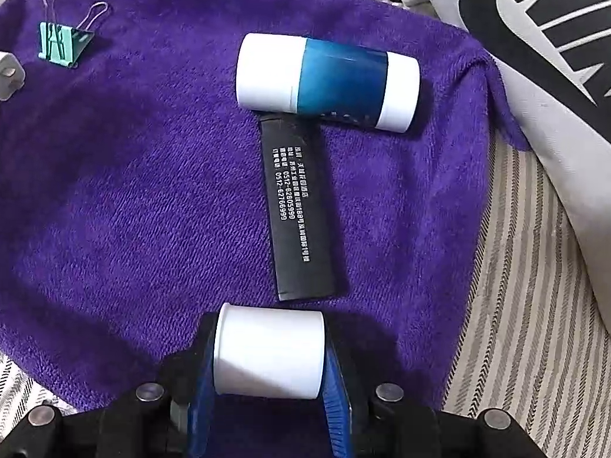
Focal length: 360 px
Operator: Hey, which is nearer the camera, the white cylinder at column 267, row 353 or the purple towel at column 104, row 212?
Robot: The white cylinder
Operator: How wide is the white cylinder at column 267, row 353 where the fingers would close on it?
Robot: 3.1 centimetres
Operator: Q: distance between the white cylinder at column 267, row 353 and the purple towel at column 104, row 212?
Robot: 9.8 centimetres
